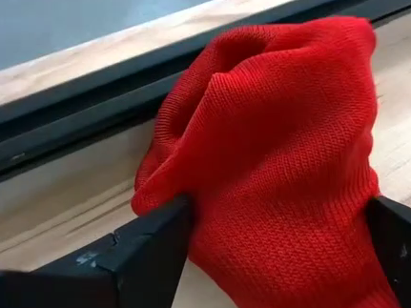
the black rail at (88, 106) left/right of gripper: left
gripper tip distance to the red glove at (274, 168): 2.4 cm
remaining gripper advance to the black rail at (88, 106): 1.4 cm
